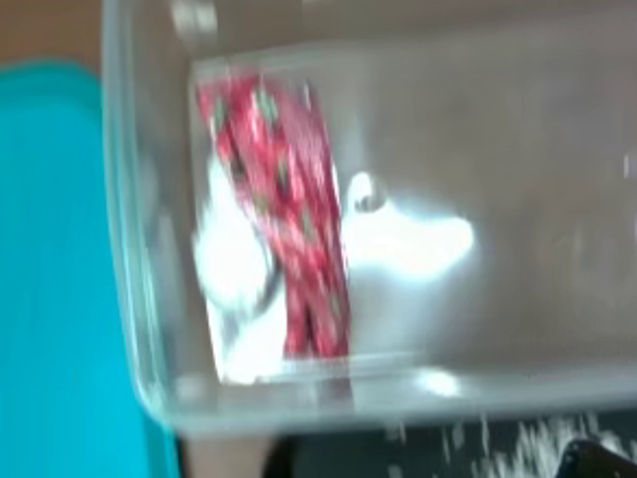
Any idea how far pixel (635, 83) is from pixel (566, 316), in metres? ~0.115 metres
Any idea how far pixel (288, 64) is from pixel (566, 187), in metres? ~0.144 metres
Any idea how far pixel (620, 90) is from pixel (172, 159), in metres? ~0.212 metres
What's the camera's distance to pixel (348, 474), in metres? ~0.321 metres
